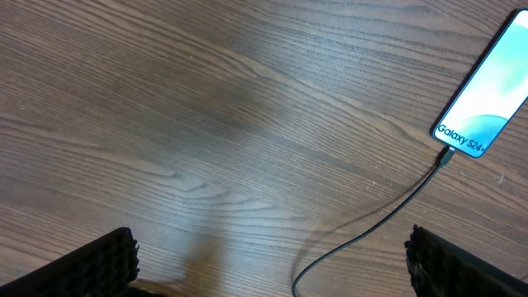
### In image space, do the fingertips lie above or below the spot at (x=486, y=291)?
Above.

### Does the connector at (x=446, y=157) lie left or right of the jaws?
Right.

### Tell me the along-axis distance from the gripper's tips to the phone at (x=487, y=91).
About 9.2 inches.

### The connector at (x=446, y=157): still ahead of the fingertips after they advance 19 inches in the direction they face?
No.

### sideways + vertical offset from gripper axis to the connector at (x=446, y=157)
Right 9.1 inches; down 3.3 inches.

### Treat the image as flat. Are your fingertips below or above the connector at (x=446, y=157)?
Below.

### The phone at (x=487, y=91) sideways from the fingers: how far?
Right 10.1 inches.

